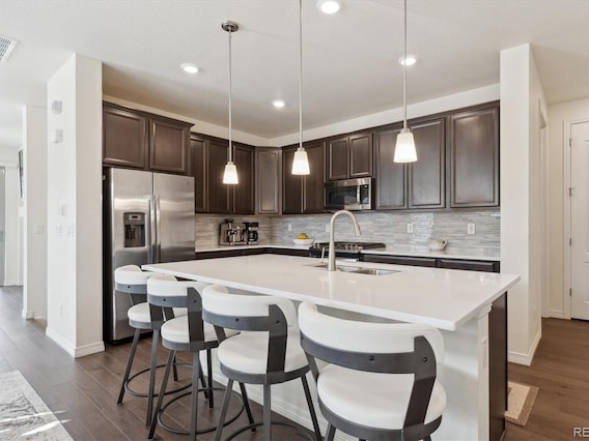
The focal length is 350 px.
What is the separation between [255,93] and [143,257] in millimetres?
2179

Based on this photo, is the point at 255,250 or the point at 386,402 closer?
the point at 386,402

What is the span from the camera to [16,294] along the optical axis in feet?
20.4

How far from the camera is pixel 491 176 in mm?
3502

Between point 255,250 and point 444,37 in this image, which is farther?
point 255,250

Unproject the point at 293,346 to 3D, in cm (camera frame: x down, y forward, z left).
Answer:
(60, 168, 0)

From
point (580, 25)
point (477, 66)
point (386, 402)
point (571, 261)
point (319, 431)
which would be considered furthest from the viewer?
point (571, 261)

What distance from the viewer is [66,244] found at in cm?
343

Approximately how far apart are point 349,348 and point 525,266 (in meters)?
2.57

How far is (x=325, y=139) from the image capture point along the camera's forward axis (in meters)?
5.00

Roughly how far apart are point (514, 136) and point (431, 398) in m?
2.66

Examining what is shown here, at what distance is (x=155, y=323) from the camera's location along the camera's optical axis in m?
2.13

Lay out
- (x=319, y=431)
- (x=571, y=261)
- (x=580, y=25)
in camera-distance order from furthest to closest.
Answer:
(x=571, y=261)
(x=580, y=25)
(x=319, y=431)

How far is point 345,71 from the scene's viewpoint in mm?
3499

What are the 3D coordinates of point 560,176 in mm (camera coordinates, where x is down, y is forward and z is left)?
(-553, 4302, -3333)

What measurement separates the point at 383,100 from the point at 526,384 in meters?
3.28

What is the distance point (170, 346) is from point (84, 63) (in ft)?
9.06

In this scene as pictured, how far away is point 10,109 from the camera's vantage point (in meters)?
4.77

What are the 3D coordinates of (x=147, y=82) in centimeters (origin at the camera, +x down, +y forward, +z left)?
(-146, 380, 154)

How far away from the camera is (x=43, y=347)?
353cm

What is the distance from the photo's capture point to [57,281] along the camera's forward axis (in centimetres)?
364

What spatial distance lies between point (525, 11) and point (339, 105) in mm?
2302

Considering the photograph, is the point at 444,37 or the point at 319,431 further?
the point at 444,37
